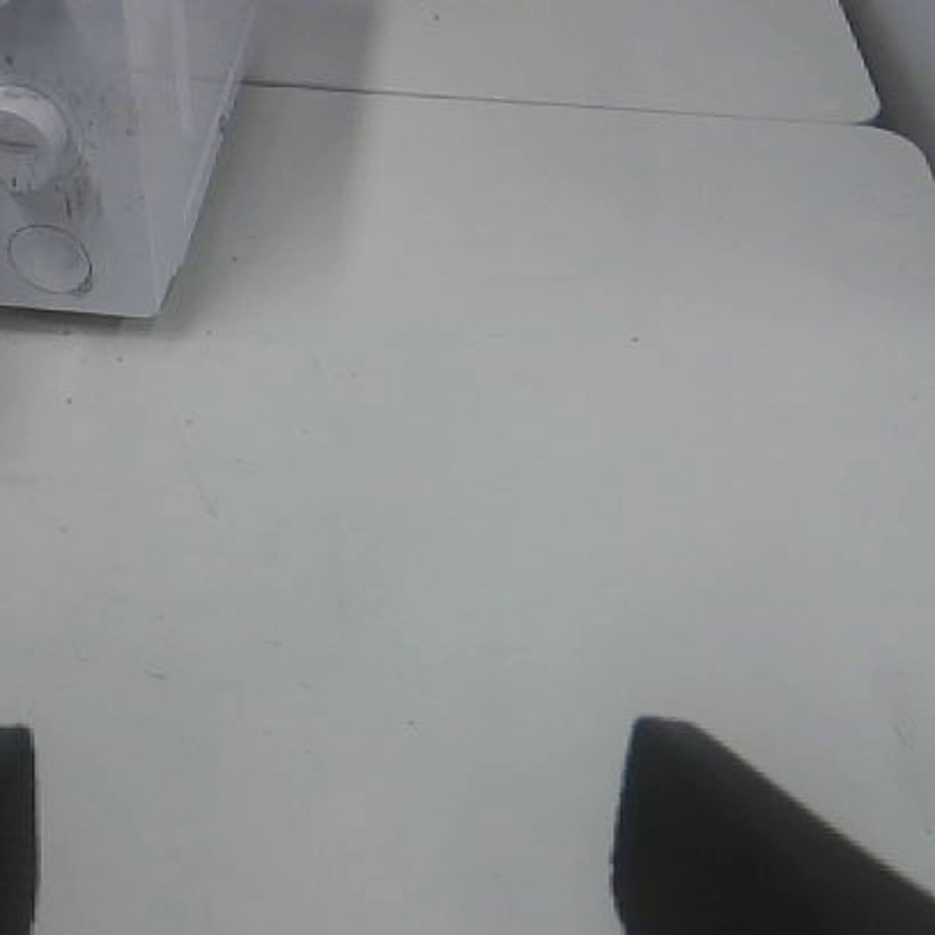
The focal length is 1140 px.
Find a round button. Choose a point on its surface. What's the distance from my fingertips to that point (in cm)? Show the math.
Where the fingertips would meet: at (328, 804), depth ≈ 12.0 cm
Round button: at (49, 258), depth ≈ 50.8 cm
Forward = object depth - fingertip depth = 50.8 - 12.0 = 38.8 cm
Right of the fingertips ≈ -12.3 cm
Down from the fingertips ≈ -14.1 cm
Straight-line distance = √(forward² + right² + down²) = √(38.8² + (-12.3)² + (-14.1)²) = 43.1 cm
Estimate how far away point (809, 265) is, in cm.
59.3
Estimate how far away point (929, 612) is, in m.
0.446
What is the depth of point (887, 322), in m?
0.563
